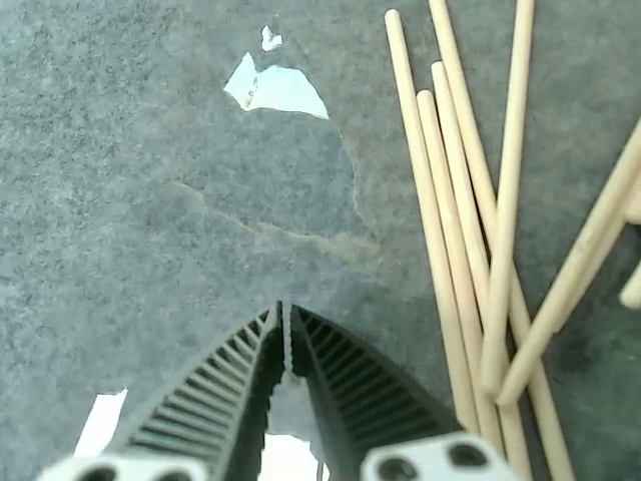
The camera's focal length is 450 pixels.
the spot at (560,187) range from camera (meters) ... 0.146
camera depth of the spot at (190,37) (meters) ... 0.193
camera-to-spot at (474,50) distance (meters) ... 0.164
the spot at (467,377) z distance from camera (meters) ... 0.132
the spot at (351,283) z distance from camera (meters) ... 0.153
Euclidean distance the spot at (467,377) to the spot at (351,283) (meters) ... 0.046
